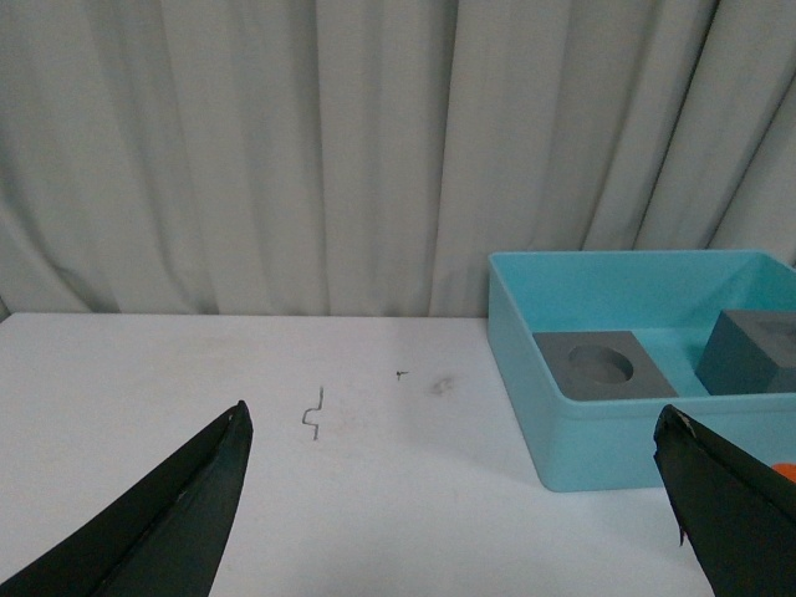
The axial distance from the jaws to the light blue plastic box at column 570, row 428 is 18.1 centimetres.
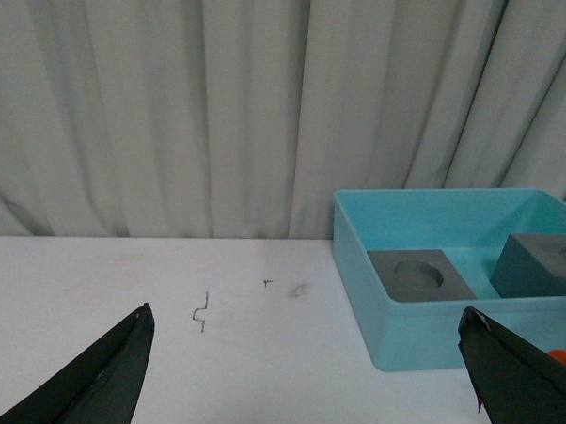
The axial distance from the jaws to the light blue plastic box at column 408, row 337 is 18.2 centimetres.
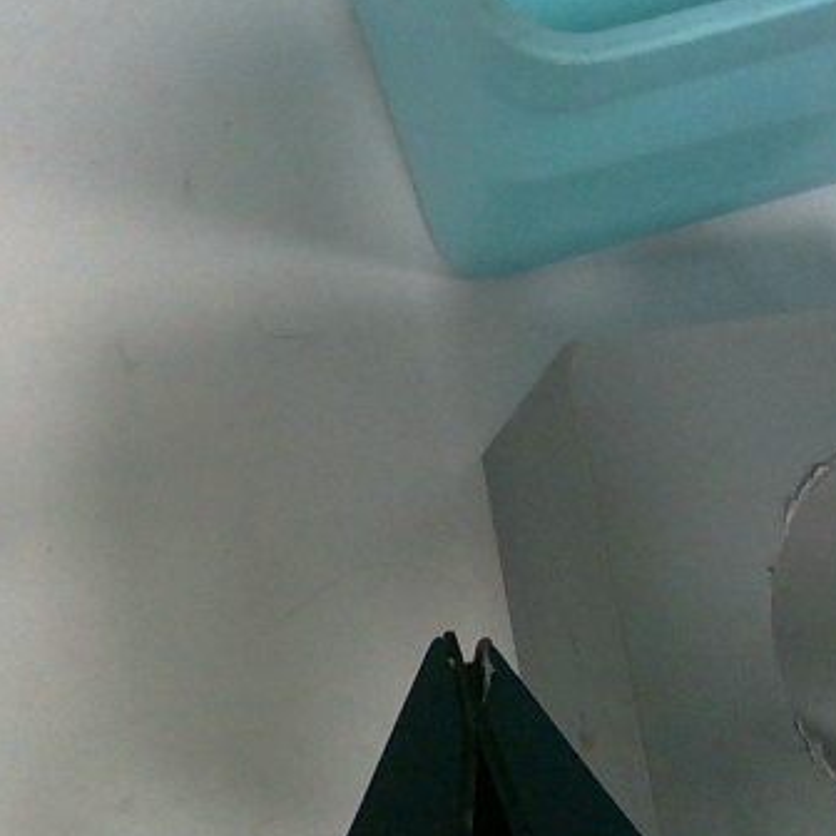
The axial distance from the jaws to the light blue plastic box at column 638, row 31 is 5.1 centimetres.
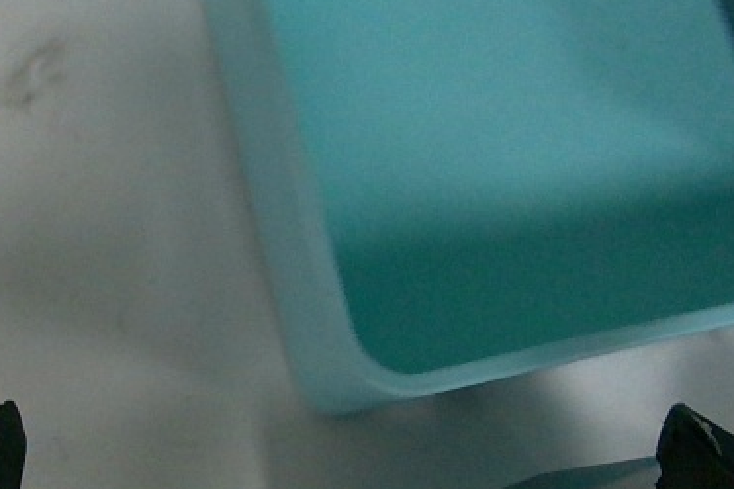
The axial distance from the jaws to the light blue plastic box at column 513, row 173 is 17.7 centimetres.
